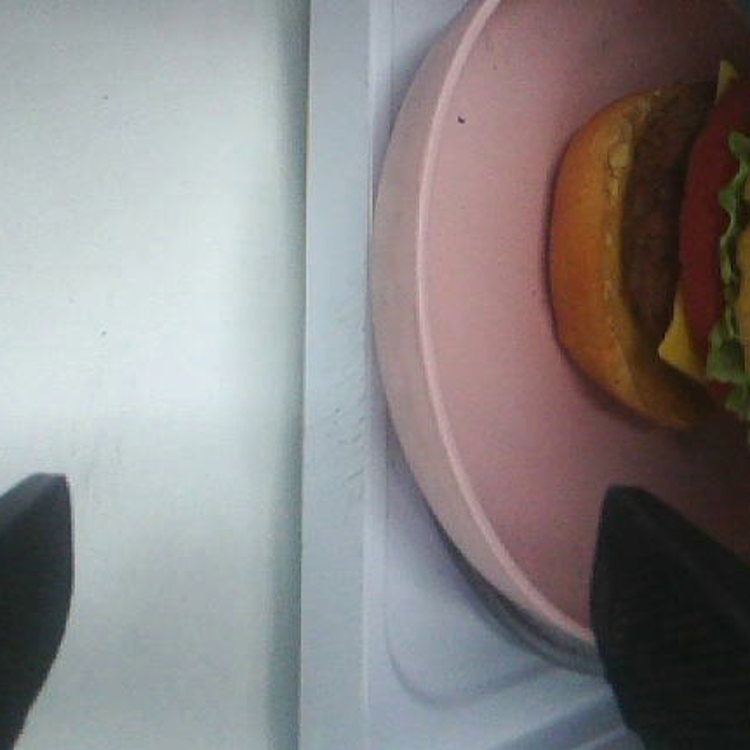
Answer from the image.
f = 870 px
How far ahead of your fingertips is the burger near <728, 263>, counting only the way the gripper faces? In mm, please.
112 millimeters

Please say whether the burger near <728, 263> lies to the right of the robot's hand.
yes

